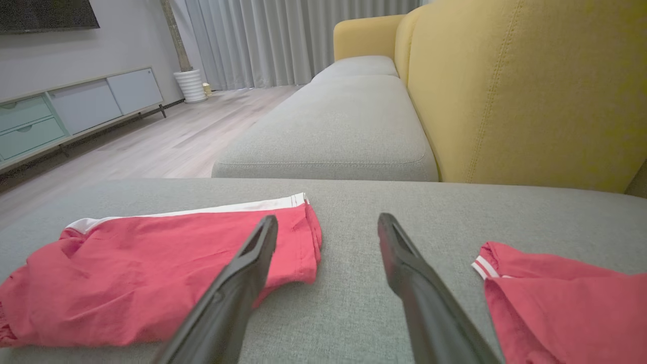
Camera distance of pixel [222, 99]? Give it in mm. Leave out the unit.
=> 3171
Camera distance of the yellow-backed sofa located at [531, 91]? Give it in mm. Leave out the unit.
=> 361
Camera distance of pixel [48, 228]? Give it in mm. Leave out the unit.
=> 366
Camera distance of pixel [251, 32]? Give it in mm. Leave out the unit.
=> 3320
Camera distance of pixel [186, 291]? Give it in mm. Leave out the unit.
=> 192
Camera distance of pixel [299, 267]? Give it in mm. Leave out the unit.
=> 211
